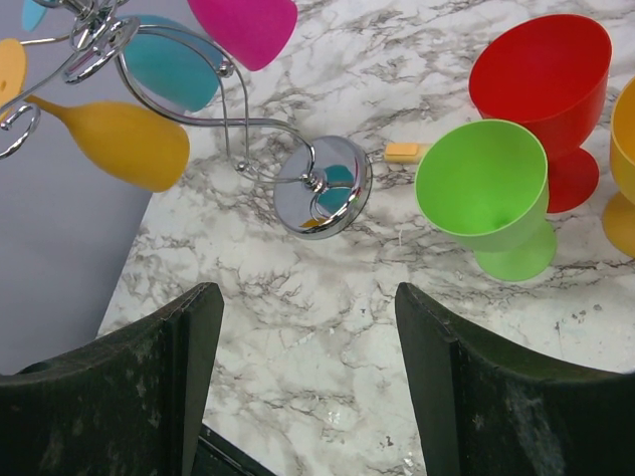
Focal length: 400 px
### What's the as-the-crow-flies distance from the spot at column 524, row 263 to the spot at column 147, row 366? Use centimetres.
Somewhere around 37.2 centimetres.

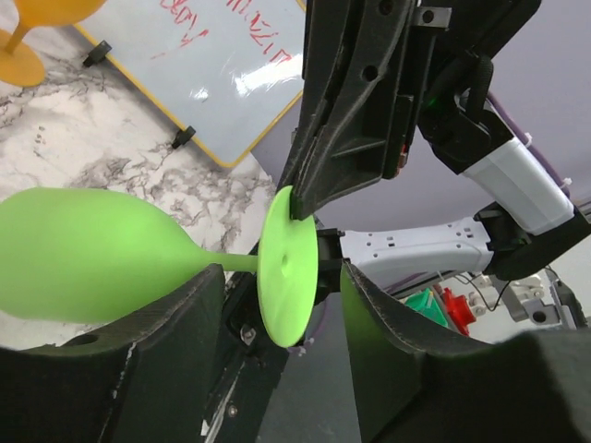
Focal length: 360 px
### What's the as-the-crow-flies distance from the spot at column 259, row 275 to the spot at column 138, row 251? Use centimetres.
Somewhere around 6.7 centimetres.

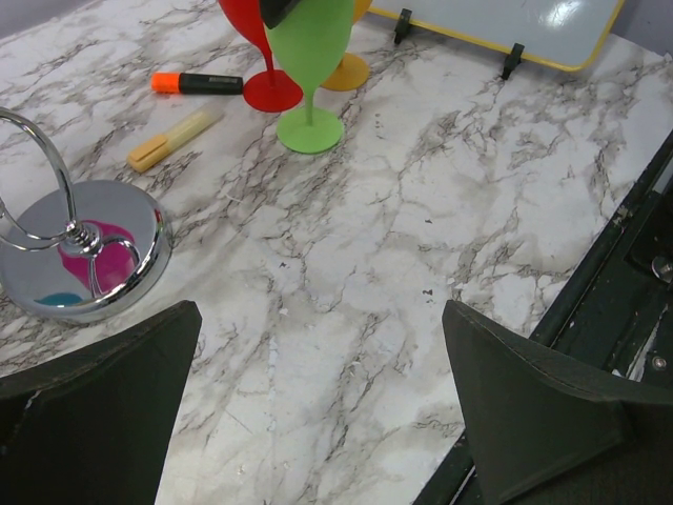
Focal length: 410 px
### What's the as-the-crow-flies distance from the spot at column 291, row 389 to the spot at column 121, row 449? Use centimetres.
Somewhere around 24.9 centimetres.

